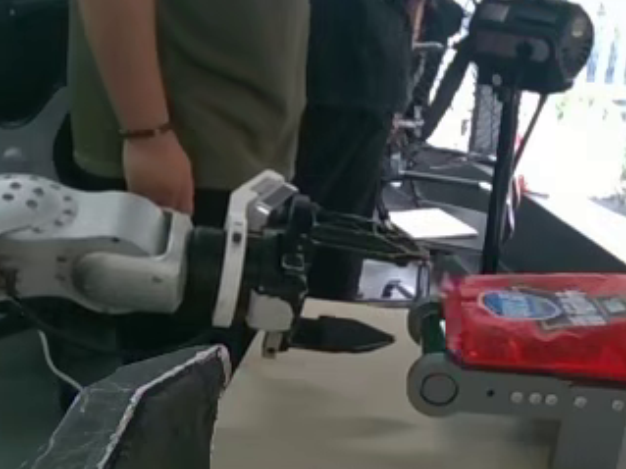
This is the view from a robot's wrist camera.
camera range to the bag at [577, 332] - 0.43 meters.
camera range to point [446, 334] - 0.47 meters.
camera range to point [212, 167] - 0.96 meters.
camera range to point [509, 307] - 0.46 meters.
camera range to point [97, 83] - 0.93 meters.
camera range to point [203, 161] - 0.96 meters.
